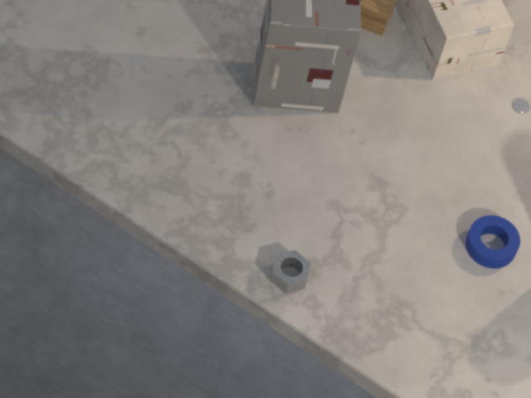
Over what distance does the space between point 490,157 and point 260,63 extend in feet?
0.954

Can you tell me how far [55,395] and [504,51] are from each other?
2.971 ft

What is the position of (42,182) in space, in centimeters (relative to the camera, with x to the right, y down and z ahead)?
(-35.7, -2.7, 279.4)

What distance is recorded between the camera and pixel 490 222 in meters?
1.949

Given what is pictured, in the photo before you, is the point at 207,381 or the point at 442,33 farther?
the point at 207,381

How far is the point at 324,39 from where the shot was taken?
191.1cm

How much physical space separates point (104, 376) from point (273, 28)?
0.891 metres

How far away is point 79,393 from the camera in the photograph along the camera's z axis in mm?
2602

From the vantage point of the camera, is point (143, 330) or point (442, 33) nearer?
point (442, 33)

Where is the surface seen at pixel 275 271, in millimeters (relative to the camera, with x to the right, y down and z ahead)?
(10, 78, 1878)

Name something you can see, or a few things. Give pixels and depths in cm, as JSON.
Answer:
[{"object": "nut", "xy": [293, 262], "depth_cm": 189.9}, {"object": "box", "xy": [305, 53], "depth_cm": 193.3}]

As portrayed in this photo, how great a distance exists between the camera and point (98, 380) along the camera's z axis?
2618mm

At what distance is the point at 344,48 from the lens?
1.925 meters

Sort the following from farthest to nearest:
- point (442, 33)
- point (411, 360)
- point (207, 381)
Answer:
point (207, 381) > point (442, 33) > point (411, 360)

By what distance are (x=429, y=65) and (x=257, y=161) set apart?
0.252 meters

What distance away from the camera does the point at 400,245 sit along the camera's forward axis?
1.940 m

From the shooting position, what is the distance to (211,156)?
77.70 inches

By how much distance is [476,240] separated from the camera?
6.345 feet
